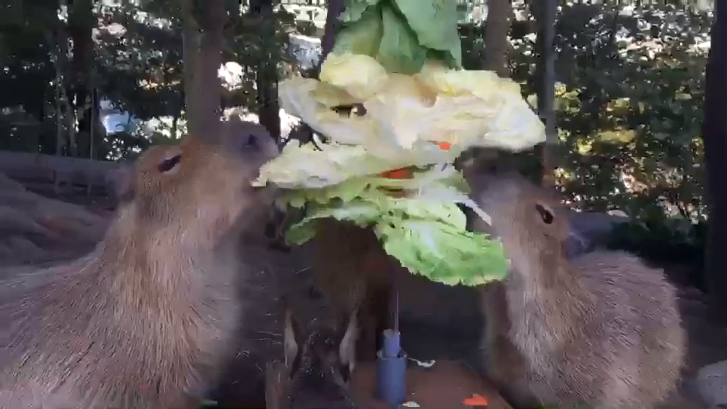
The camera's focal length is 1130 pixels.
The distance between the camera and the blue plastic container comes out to 2.04 m.
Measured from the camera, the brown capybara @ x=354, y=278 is 2.04 m away.
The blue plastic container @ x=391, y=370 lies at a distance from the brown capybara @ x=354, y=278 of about 0.18 m.
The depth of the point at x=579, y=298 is 2.12 m.
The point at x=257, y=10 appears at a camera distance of 2.22 m.
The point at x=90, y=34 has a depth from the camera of 2.25 m.
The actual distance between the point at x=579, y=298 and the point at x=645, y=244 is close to 0.22 m.
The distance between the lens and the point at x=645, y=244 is 2.24 m.
